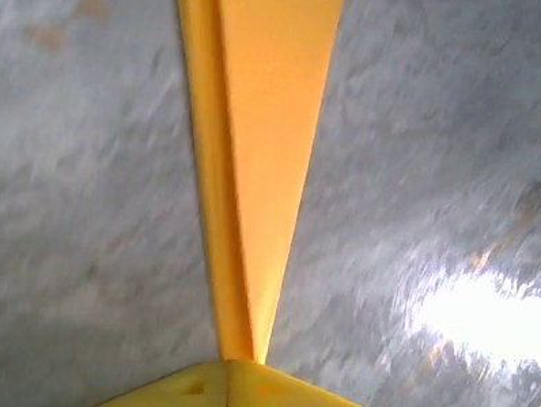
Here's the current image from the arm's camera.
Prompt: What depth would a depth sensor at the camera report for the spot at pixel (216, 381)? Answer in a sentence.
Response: It's 8 cm away.

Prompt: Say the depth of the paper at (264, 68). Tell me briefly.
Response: Depth: 9 cm.

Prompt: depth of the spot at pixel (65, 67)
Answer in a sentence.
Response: Its depth is about 6 cm.

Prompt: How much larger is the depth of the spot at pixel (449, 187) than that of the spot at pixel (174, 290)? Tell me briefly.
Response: 5 cm more distance.

